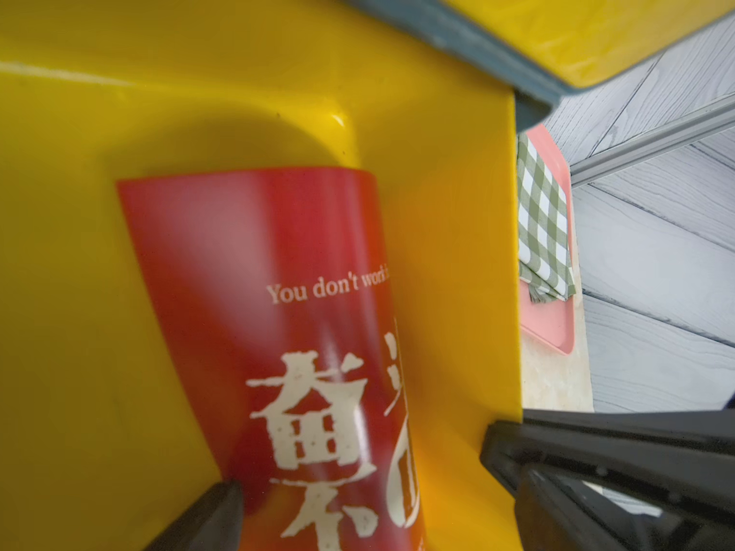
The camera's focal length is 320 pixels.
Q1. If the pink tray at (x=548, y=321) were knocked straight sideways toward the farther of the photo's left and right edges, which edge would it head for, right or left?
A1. left

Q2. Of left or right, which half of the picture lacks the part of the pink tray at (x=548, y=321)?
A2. left

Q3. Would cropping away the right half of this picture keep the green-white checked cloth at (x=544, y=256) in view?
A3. no

